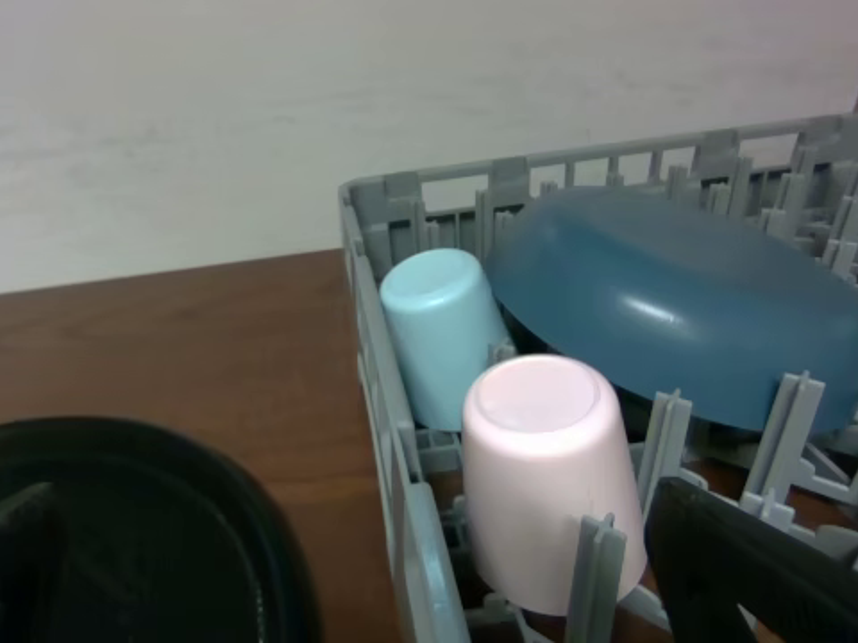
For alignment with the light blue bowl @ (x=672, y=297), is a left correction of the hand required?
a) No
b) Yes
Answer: a
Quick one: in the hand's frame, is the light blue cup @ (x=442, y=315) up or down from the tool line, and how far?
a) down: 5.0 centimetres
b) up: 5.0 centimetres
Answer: a
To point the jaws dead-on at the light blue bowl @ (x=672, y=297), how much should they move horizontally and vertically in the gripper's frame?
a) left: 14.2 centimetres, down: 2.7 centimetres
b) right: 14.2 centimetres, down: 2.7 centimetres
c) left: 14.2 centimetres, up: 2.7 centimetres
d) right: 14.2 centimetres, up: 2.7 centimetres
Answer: b
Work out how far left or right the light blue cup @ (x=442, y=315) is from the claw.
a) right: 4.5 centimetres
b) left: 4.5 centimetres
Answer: a
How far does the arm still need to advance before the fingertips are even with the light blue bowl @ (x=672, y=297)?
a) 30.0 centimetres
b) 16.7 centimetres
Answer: b
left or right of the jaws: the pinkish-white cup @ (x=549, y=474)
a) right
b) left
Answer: a
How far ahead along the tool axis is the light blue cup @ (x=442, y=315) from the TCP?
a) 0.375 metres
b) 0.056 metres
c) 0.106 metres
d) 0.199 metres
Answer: d
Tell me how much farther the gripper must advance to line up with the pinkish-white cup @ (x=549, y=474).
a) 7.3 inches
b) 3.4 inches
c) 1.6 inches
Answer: b
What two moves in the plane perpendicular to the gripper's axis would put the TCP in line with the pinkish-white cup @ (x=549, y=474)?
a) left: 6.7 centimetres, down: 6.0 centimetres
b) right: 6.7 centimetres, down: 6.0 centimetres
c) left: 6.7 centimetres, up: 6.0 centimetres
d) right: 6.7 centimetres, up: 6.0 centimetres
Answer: b
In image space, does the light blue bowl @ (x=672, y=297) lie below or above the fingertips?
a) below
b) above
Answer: b
